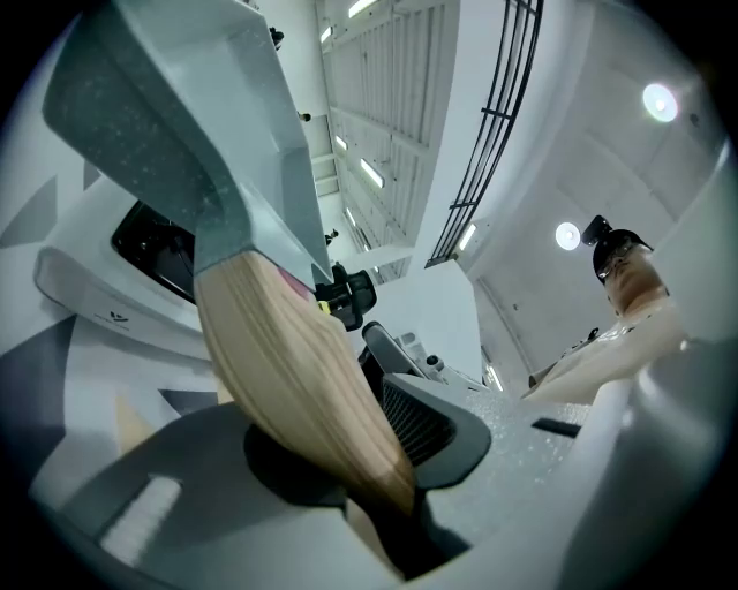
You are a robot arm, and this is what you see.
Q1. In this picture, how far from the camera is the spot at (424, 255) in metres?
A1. 3.10

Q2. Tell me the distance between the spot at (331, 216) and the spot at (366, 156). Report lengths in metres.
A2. 1.74

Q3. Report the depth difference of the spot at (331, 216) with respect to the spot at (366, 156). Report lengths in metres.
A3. 1.24

